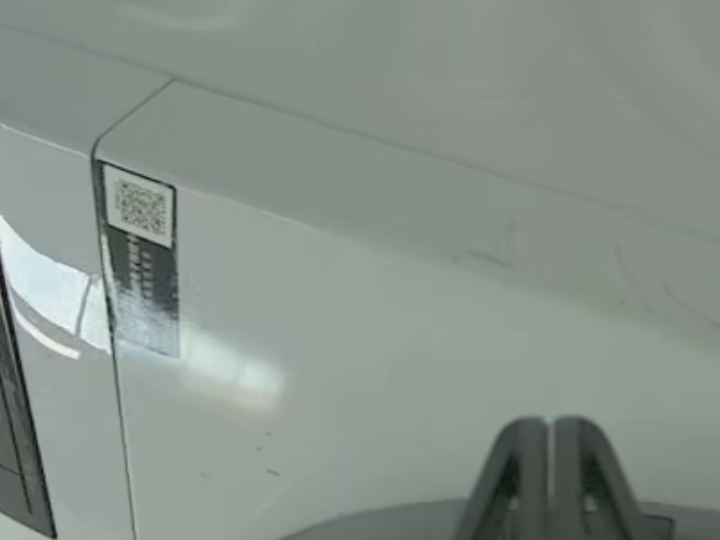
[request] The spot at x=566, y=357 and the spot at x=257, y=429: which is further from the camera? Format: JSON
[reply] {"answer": "spot at x=257, y=429"}
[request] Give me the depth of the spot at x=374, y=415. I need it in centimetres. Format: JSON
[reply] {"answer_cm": 28.0}
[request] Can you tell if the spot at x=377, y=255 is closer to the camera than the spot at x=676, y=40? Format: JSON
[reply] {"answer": true}
